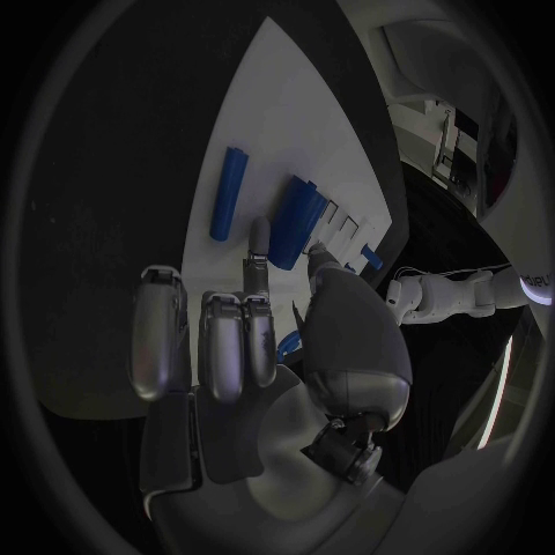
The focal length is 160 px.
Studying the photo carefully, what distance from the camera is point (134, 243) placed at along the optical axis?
0.086 m

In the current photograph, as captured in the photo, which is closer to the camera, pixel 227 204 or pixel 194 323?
pixel 227 204

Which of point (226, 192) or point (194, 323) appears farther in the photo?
point (194, 323)

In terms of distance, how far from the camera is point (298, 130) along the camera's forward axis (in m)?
0.102

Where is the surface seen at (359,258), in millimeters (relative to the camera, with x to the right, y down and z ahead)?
(171, -30, 284)

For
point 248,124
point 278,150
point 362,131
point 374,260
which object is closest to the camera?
point 248,124

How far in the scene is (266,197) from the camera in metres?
0.124

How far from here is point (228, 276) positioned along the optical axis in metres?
0.150

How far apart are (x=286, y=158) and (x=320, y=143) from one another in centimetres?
3.8

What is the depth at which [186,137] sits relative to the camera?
0.235 feet

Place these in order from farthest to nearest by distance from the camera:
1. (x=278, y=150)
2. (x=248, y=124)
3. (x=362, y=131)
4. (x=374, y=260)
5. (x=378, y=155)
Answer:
(x=374, y=260) → (x=378, y=155) → (x=362, y=131) → (x=278, y=150) → (x=248, y=124)

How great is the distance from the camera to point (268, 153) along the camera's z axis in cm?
10.3

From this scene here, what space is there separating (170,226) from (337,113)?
16.1 cm

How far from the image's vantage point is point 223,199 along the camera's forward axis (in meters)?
0.092

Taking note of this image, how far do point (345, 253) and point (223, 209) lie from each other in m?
0.207

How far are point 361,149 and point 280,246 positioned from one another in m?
0.140

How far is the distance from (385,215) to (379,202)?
59 millimetres

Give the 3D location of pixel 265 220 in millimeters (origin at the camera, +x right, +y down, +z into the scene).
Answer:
(-7, -37, 125)

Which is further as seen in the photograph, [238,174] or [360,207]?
[360,207]

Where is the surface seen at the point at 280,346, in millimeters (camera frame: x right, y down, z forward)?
(15, 121, 328)

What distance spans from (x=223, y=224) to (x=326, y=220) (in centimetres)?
11.1

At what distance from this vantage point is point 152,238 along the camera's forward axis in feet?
0.304

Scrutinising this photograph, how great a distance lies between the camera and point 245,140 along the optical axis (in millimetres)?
90
